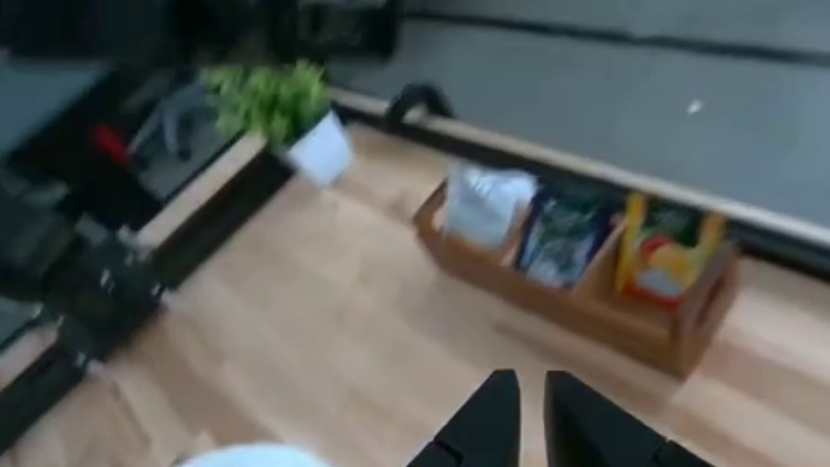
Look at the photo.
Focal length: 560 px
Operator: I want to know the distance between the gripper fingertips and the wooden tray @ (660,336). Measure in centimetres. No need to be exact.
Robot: 25 centimetres
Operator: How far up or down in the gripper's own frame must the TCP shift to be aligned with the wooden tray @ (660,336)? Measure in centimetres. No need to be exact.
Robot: down: 9 centimetres
